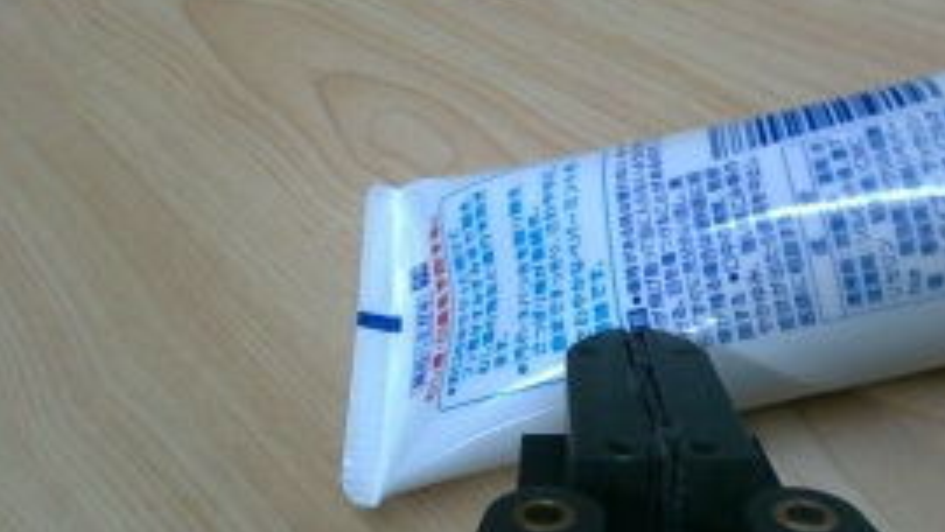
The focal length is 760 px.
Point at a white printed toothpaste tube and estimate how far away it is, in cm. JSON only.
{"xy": [929, 222], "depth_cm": 10.0}
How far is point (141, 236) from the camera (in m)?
0.162
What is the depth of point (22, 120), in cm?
18.6
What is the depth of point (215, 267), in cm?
15.5
